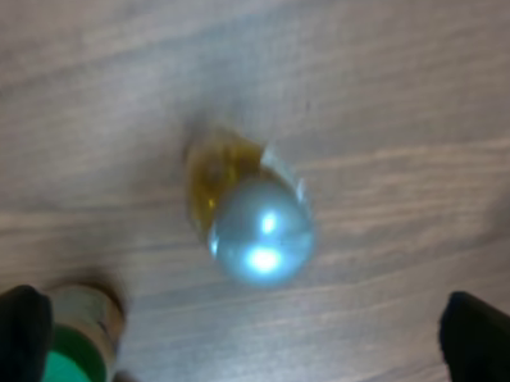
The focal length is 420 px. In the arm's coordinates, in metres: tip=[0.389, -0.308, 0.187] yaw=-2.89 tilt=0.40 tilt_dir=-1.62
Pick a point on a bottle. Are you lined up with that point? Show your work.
Bottle: at (253, 221)
Where the gripper would land: (225, 271)
Error right in the picture ~ 0.008 m
Error up in the picture ~ 0.015 m
Picture right, in the arm's axes = (cos(yaw), sin(yaw)) = (cos(-2.89), sin(-2.89)) = (-0.969, -0.249)
Picture up, in the arm's axes = (-sin(yaw), cos(yaw)) = (0.249, -0.969)
Move = error right * picture right + error up * picture up = 0.008 * (-0.969, -0.249) + 0.015 * (0.249, -0.969) = (-0.004, -0.017) m
Target = tip + move = (0.389, -0.308) + (-0.004, -0.017) = (0.385, -0.325) m
Distance to move = sqrt((-0.004)**2 + (-0.017)**2) = 0.017 m
Lined up (within 0.02 m)? 0.017 < 0.02, so yes
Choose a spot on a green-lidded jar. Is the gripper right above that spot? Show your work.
Green-lidded jar: at (87, 314)
Where the gripper would land: (225, 271)
Error right in the picture ~ -0.070 m
Error up in the picture ~ -0.068 m
Picture right, in the arm's axes = (cos(yaw), sin(yaw)) = (cos(-2.89), sin(-2.89)) = (-0.969, -0.249)
Picture up, in the arm's axes = (-sin(yaw), cos(yaw)) = (0.249, -0.969)
Move = error right * picture right + error up * picture up = -0.070 * (-0.969, -0.249) + (-0.068) * (0.249, -0.969) = (0.051, 0.083) m
Target = tip + move = (0.389, -0.308) + (0.051, 0.083) = (0.440, -0.225) m
Distance to move = sqrt(0.051**2 + 0.083**2) = 0.097 m
Lined up (within 0.02 m)? 0.097 >= 0.02, so no
